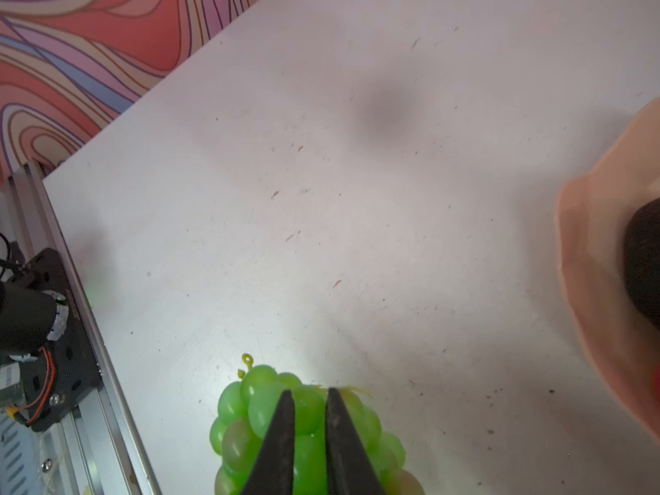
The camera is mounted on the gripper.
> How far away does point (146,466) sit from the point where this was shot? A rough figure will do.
9 in
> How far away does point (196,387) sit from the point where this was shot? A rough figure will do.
9 in
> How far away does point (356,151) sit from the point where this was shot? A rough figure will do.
12 in
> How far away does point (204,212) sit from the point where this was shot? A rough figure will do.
12 in
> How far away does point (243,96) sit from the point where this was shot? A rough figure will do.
15 in
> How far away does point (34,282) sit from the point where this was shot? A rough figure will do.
12 in
